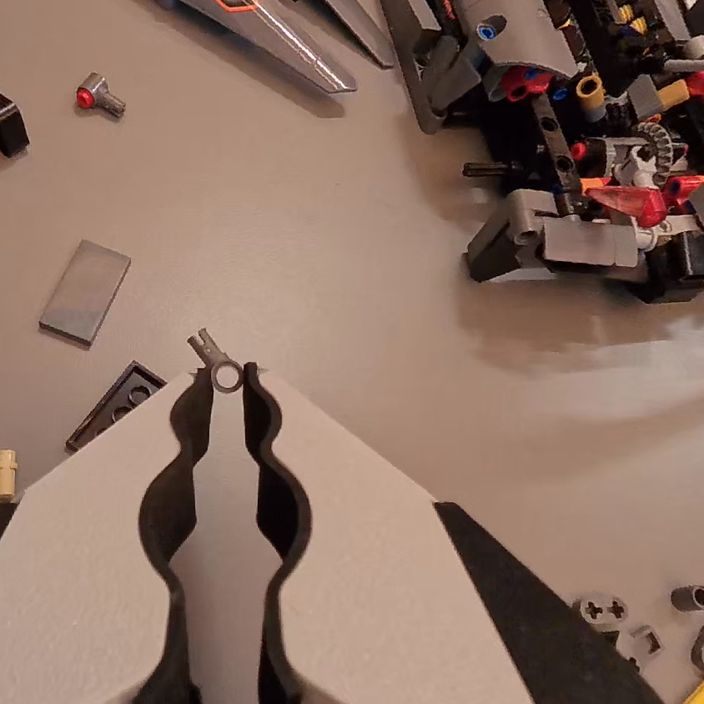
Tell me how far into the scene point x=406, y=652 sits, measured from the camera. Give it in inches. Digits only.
2.8

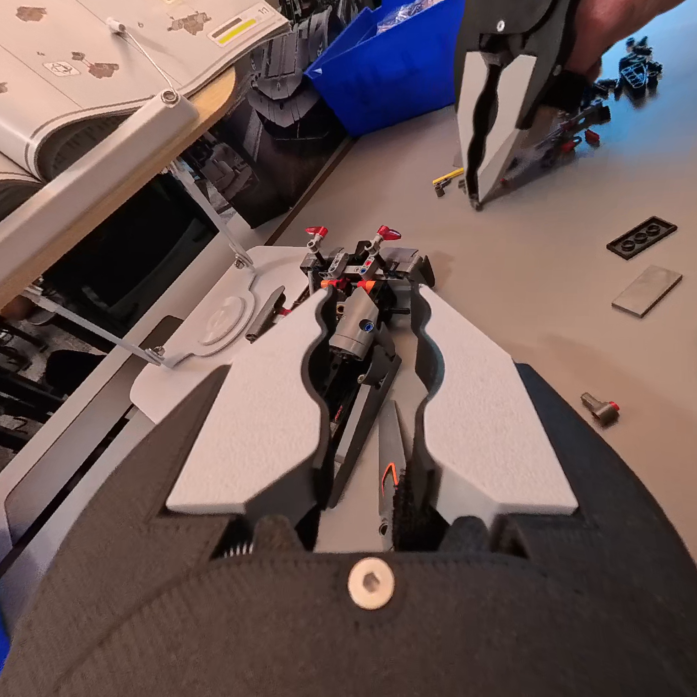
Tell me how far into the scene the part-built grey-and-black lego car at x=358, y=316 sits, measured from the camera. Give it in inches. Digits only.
9.0

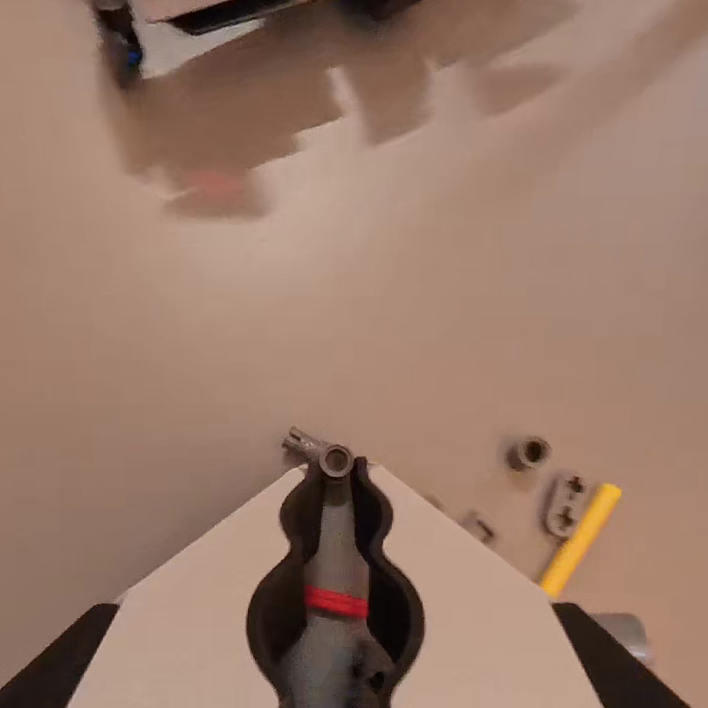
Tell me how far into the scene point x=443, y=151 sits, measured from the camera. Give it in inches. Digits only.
7.1

